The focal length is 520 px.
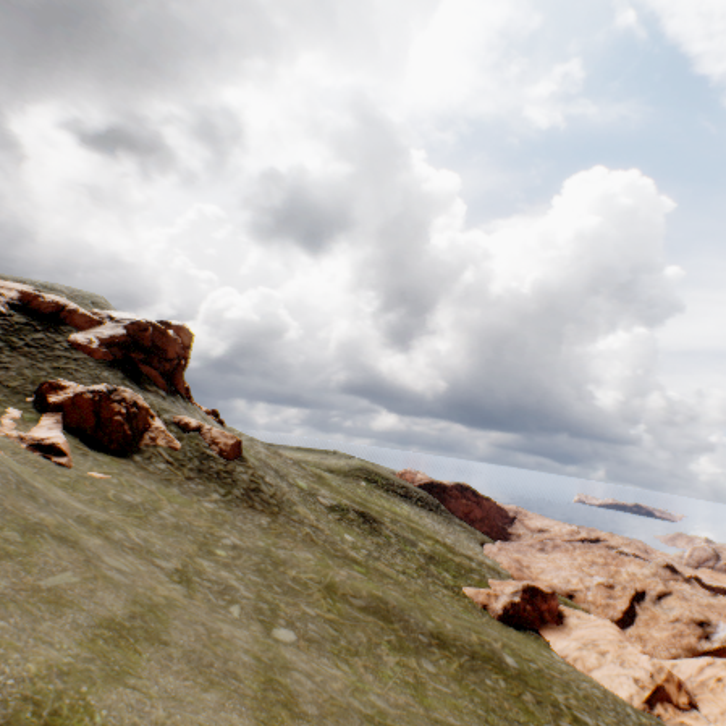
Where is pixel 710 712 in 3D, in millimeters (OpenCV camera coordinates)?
(23697, 23614, 34489)

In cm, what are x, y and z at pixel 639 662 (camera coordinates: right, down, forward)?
(1921, 2056, 3532)

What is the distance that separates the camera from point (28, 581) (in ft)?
34.3

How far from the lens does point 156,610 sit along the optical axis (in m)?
13.0

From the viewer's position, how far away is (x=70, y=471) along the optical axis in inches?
1017

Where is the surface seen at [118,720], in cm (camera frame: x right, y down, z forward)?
(-316, 470, 748)

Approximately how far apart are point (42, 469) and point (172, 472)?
8664 millimetres

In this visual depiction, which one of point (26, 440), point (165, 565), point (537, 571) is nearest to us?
point (165, 565)

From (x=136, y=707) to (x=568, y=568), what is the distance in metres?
71.7

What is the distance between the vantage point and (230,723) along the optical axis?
895 centimetres

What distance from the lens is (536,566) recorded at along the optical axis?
6742 centimetres

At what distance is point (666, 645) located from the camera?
4993 centimetres

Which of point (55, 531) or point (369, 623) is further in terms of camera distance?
point (369, 623)

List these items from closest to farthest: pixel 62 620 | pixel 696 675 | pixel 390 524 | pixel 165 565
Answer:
pixel 62 620 → pixel 165 565 → pixel 696 675 → pixel 390 524

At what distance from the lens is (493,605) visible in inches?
1642

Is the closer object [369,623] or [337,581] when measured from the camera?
[369,623]

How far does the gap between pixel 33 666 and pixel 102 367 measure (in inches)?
1294

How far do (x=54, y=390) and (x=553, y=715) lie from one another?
31287 mm

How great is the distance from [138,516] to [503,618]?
2975 cm

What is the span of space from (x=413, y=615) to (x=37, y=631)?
22864 mm

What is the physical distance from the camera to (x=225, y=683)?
36.4 ft

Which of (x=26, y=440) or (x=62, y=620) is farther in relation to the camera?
(x=26, y=440)

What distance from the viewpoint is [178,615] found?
536 inches
